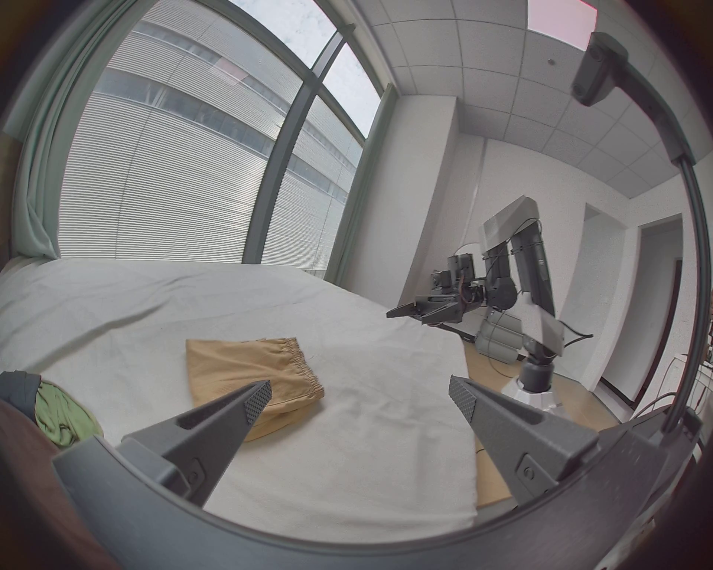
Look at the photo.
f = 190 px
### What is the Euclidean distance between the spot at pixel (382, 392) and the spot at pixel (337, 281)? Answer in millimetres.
The distance is about 1830 millimetres.

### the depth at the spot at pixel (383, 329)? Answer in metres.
Around 0.842 metres.

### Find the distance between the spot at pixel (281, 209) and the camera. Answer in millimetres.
Approximately 1433 millimetres.

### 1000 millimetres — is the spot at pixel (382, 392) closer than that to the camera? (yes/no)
yes

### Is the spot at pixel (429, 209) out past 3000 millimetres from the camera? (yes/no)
no

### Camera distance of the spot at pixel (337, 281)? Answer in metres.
That's 2.213 metres.

